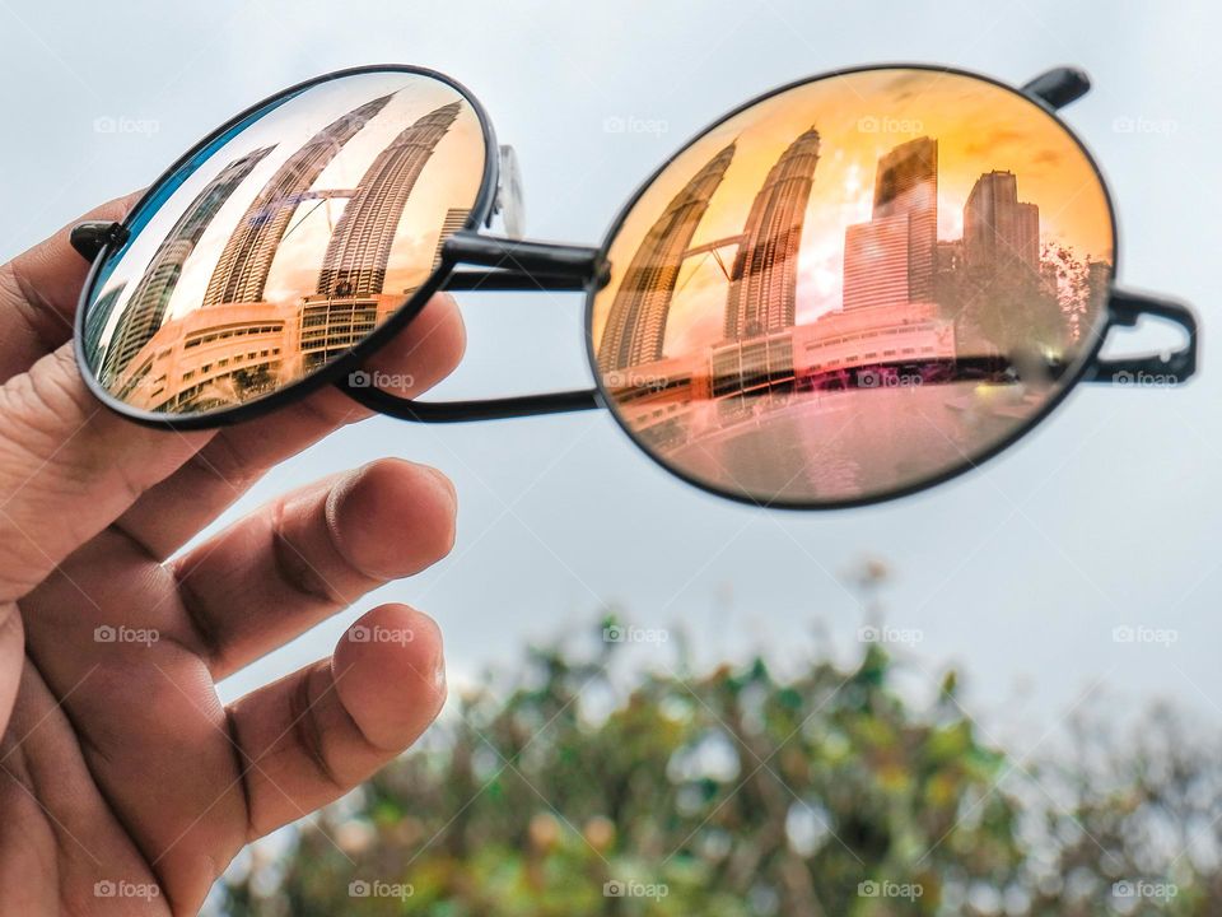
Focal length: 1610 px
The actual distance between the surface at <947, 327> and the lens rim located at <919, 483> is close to 0.02m.
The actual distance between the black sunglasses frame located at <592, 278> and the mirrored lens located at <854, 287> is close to 0.03m.
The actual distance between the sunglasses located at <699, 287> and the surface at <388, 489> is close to 0.04m.
